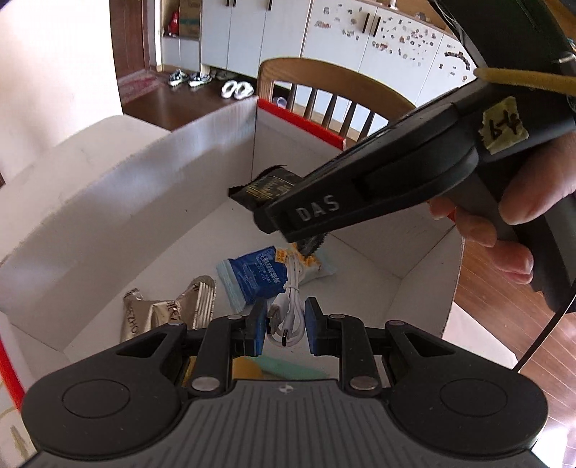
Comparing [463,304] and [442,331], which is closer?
[442,331]

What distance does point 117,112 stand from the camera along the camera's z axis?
3.040 ft

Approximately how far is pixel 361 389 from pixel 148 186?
7.27 inches

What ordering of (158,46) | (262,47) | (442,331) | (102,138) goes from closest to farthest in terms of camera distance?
1. (442,331)
2. (102,138)
3. (262,47)
4. (158,46)

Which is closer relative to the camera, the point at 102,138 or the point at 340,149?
the point at 340,149

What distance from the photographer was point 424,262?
0.703 ft

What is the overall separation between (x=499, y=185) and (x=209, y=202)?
0.235 metres

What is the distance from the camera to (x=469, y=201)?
106 millimetres

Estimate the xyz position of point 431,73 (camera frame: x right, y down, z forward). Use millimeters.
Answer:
(844, -961, 1180)

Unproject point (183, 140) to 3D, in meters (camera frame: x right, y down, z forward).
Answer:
(-0.075, -0.073, 0.181)

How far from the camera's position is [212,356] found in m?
0.072

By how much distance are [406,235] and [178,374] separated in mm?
202

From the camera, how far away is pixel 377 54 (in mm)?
1277

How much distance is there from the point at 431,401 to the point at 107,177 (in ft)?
0.625

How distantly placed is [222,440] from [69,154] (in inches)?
17.48

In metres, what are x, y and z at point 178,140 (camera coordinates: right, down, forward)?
(-0.077, -0.072, 0.177)

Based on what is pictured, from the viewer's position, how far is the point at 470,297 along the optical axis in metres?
1.191

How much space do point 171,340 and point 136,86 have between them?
2.779m

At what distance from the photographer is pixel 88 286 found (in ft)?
0.541

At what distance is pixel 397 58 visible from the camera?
1228 millimetres

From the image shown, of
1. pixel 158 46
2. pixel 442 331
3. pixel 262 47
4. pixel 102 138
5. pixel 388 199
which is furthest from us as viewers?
pixel 158 46

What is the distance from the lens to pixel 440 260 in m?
0.181

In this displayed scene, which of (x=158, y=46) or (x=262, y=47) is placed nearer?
(x=262, y=47)
